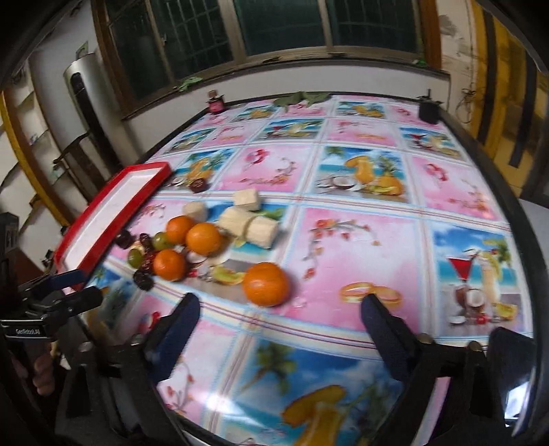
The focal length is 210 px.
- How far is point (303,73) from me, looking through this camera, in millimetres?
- Around 1022mm.
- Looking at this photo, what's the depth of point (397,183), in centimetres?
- It's roughly 24cm from the lens.
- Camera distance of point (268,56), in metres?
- Maybe 1.04m.
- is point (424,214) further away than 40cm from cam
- no
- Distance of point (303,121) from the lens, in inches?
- 17in or so.
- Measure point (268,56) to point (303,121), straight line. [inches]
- Approximately 45in.
